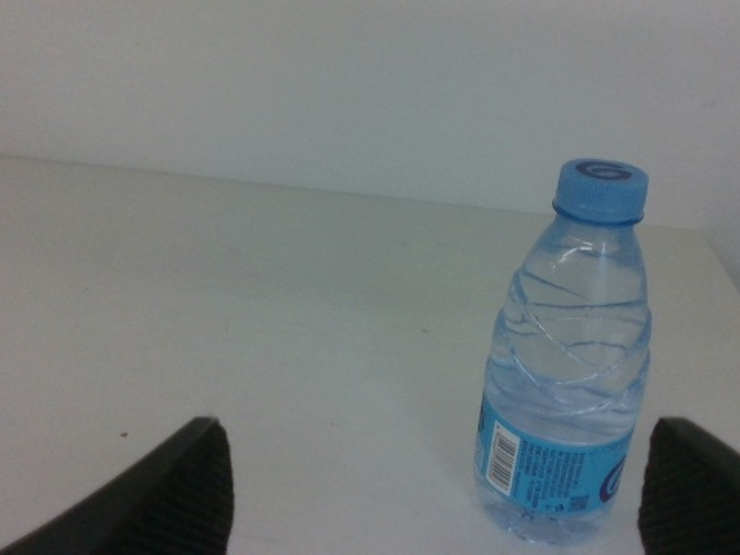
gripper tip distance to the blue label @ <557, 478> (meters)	0.173
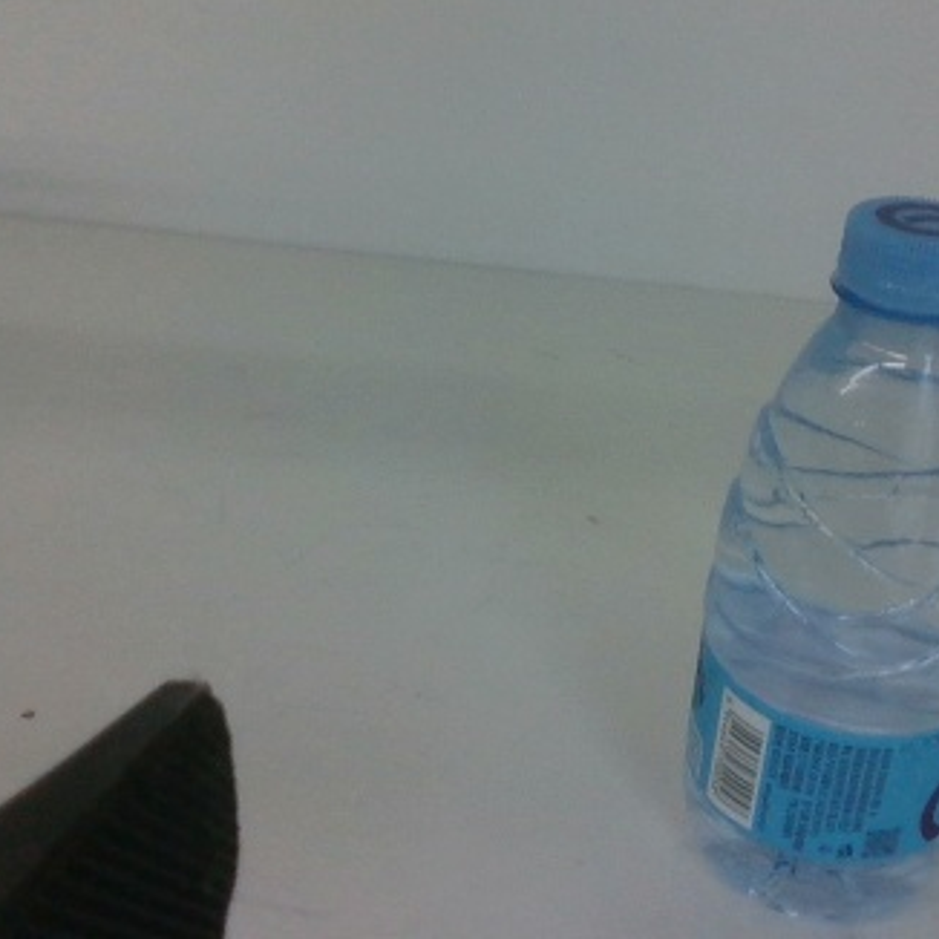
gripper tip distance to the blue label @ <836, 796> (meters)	0.172
